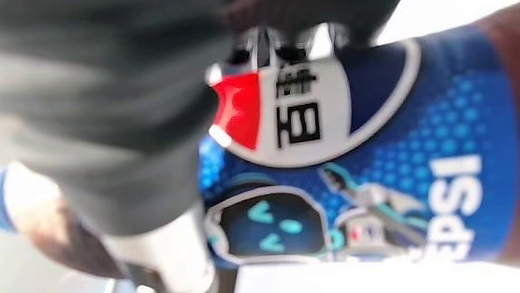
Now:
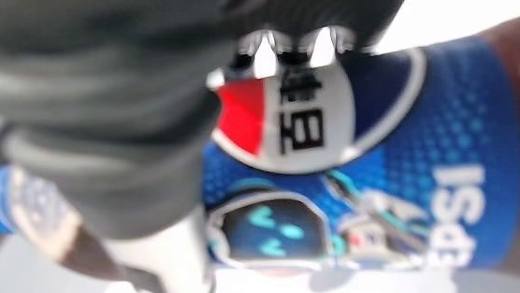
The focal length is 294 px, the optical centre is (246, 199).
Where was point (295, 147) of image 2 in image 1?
moved
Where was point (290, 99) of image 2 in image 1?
moved
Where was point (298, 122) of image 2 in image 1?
moved
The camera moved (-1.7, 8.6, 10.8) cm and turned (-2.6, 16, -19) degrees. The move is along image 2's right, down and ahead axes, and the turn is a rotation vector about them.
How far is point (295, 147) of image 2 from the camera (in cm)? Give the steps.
Same point in image 1: it moved, so can't triangulate
Estimated depth ≈ 6.8 cm
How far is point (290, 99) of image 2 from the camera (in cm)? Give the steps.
Same point in image 1: it moved, so can't triangulate
Estimated depth ≈ 7.1 cm
